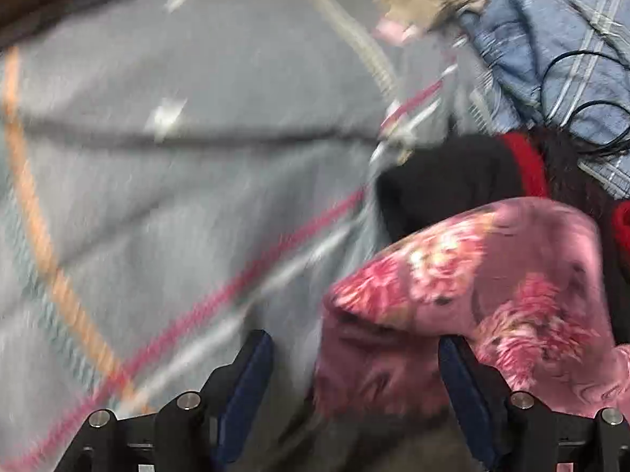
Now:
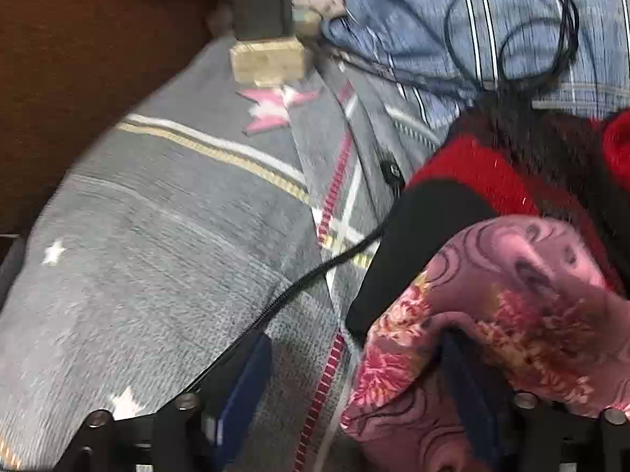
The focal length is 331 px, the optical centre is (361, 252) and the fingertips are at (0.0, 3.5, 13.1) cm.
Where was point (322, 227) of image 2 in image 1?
[392, 116]
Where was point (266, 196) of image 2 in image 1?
[360, 73]
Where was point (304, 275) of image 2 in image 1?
[363, 133]
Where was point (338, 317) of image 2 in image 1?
[371, 175]
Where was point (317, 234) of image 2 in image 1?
[385, 119]
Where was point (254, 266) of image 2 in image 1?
[334, 99]
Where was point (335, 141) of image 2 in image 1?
[427, 79]
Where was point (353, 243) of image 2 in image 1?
[406, 142]
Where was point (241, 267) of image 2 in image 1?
[325, 92]
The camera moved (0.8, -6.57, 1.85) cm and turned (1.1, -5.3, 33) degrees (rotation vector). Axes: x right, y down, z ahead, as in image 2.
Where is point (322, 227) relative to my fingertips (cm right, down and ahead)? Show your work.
Match in image 1: (392, 116)
Lens distortion: too large to triangulate
Estimated depth: about 16.8 cm
Right of the camera = (x - centre x) * depth / focal length = (322 - 361) * 16.8 / 331 = -2.0 cm
Down from the camera = (y - centre y) * depth / focal length = (227 - 252) * 16.8 / 331 = -1.3 cm
Offset = (right, down, depth) - fingertips = (-2.0, -1.3, 16.8) - (0.0, 3.5, 13.1) = (-2.0, -4.8, 3.7) cm
Between the fingers? no
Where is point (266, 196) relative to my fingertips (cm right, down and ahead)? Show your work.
Match in image 1: (360, 73)
Lens distortion: too large to triangulate
Estimated depth: about 17.2 cm
Right of the camera: about -5.1 cm
Down from the camera: about -3.1 cm
Offset = (right, down, depth) - fingertips = (-5.1, -3.1, 17.2) - (0.0, 3.5, 13.1) = (-5.1, -6.6, 4.1) cm
Between the fingers? no
